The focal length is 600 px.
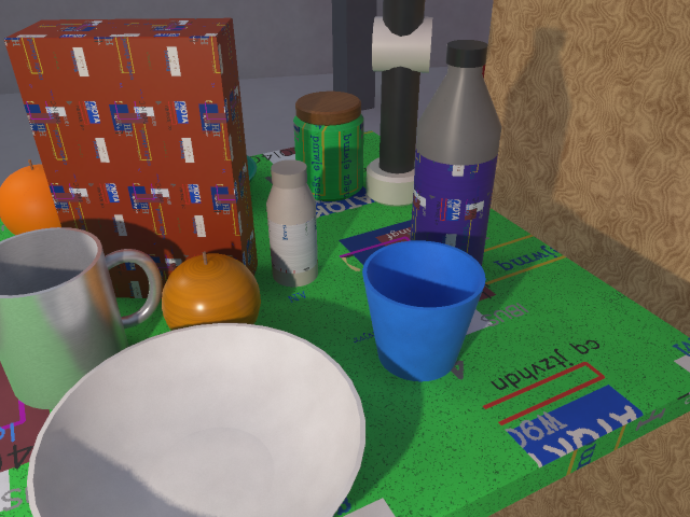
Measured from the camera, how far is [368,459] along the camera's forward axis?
15.33 inches

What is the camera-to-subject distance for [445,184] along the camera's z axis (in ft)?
1.584

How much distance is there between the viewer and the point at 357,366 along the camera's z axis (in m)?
0.461

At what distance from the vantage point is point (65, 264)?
456mm

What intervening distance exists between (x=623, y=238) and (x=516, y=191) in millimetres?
195

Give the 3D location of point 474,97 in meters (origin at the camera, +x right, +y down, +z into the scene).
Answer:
(0.098, -0.121, 0.457)

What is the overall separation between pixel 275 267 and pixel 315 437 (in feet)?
0.642

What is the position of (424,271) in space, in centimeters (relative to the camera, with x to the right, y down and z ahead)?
(6.2, 1.1, 47.2)

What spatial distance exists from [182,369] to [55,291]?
0.331 feet

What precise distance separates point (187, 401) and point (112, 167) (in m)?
0.189

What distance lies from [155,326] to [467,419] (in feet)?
0.858

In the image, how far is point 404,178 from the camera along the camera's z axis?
65.3 cm

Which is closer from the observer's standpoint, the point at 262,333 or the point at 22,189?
the point at 262,333

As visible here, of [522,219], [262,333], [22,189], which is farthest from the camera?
[522,219]

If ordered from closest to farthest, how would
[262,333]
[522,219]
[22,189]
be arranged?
[262,333]
[22,189]
[522,219]

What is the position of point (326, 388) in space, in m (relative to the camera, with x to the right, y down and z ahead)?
(-0.013, 0.086, 0.398)

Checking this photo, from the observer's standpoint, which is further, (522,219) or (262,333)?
(522,219)

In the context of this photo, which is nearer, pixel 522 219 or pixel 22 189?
pixel 22 189

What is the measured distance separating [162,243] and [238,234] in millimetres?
67

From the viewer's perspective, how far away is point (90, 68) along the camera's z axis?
42.0 centimetres

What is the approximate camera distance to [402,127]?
633 millimetres

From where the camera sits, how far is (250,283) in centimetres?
45.9

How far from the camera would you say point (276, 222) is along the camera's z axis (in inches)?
20.21
